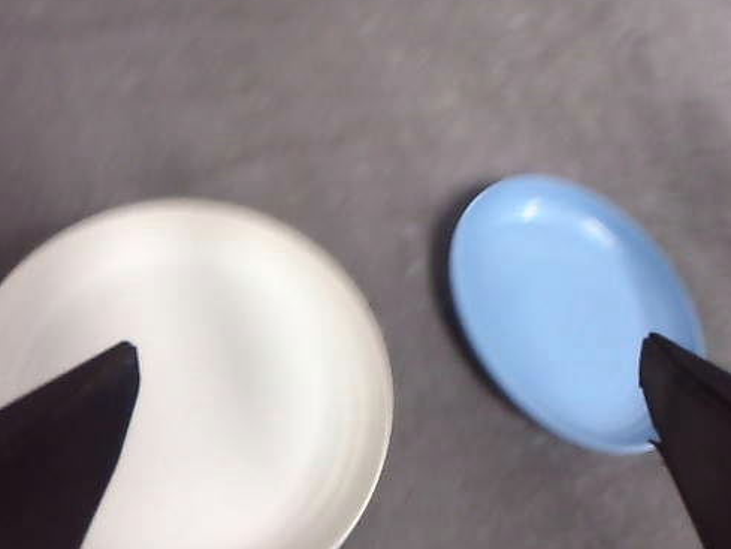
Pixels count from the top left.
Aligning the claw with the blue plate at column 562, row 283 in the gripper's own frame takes 123 mm right and 163 mm down.
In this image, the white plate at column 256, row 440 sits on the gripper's left.
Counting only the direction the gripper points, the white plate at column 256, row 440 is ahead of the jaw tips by 180 mm.
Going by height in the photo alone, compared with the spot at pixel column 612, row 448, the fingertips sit higher.
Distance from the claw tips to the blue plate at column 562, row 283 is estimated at 393 mm.
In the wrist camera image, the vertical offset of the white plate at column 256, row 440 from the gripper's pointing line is 172 mm down.
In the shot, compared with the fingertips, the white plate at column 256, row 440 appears lower.
